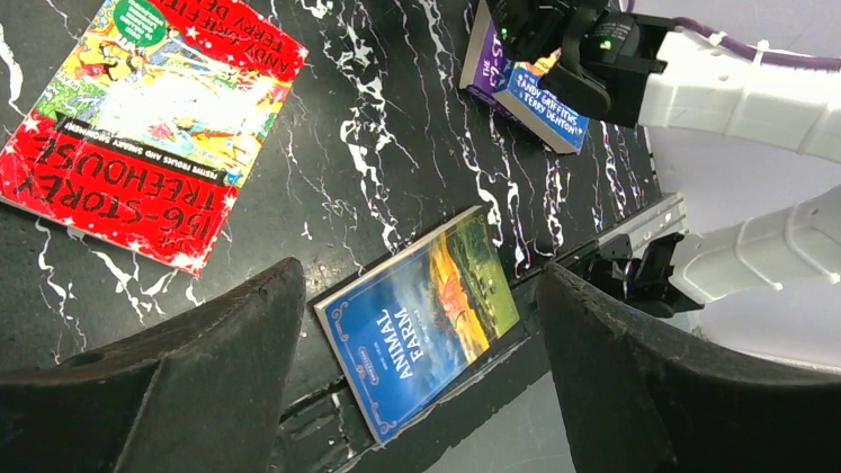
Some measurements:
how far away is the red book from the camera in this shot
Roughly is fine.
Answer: Approximately 32 cm.
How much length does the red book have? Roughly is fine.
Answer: Approximately 20 cm.
